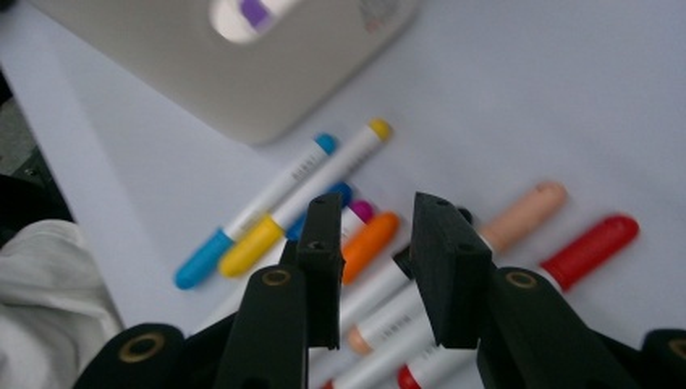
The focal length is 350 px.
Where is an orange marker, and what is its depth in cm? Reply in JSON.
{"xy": [364, 245], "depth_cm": 19.5}
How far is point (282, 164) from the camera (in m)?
0.239
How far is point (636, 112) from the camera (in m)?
0.187
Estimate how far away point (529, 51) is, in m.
0.213
